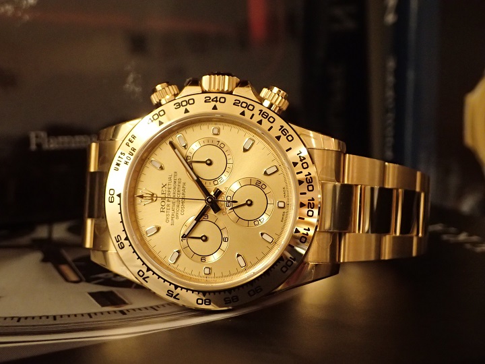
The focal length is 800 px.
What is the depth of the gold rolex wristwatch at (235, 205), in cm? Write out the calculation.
Endpoints: (85, 192), (428, 190)
Real span ~ 7.3 cm
Span in the image = sqrt((428 - 85)**2 + (192 - 190)**2) = 343 px
Distance from the camera = focal length * real span / span in the image = 800 * 7.3 / 343 = 17.0 cm
